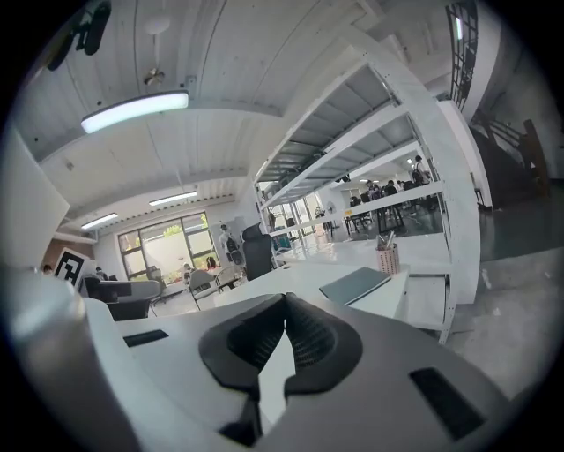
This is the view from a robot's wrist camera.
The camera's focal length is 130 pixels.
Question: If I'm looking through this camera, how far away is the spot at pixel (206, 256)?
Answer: It's roughly 184.1 inches from the lens.

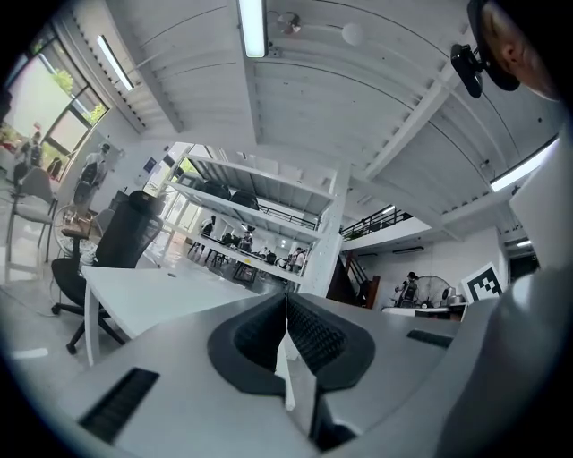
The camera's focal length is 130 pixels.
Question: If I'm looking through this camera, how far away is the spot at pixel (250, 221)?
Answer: It's roughly 69.7 inches from the lens.

